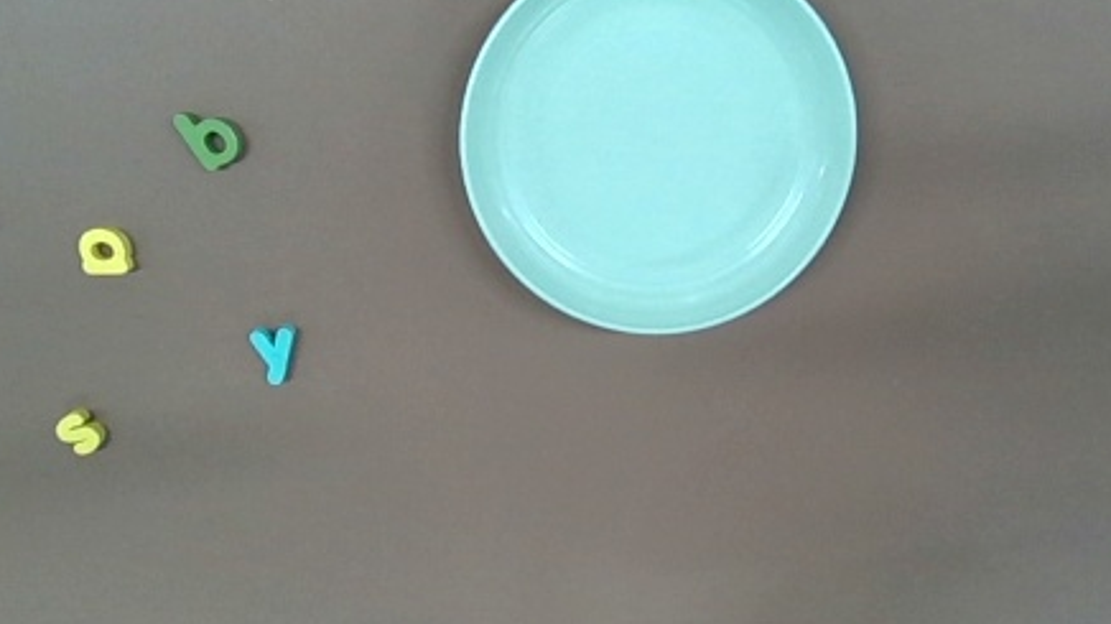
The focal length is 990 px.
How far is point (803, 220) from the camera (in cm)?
52.0
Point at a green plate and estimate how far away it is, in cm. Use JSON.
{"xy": [658, 133], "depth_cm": 51.4}
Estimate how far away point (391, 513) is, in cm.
58.9
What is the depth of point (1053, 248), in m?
0.544
